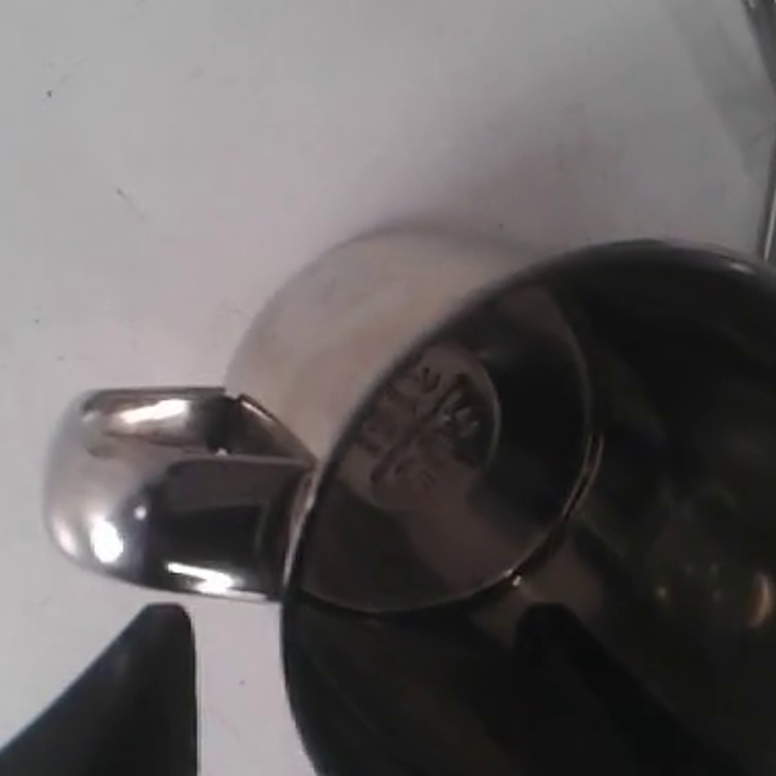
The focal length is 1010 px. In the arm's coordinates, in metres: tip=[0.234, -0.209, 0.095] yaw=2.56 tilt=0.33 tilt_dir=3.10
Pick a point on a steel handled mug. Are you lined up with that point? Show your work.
Steel handled mug: pixel (641, 434)
Where the gripper would land: (234, 498)
Gap right in the picture ≈ 0.063 m
Gap up in the picture ≈ 0.017 m
Picture right, in the arm's axes = (cos(yaw), sin(yaw)) = (cos(2.56), sin(2.56)) = (-0.836, 0.549)
Picture up, in the arm's axes = (-sin(yaw), cos(yaw)) = (-0.549, -0.836)
Move = gap right × picture right + gap up × picture up = 0.063 × (-0.836, 0.549) + 0.017 × (-0.549, -0.836) = (-0.062, 0.020) m
Goal = tip + move = (0.234, -0.209) + (-0.062, 0.020) = (0.172, -0.189) m
Length of the move = √((-0.062)² + 0.020²) = 0.065 m
Lined up (within 0.02 m)? 0.065 ≥ 0.02, so no
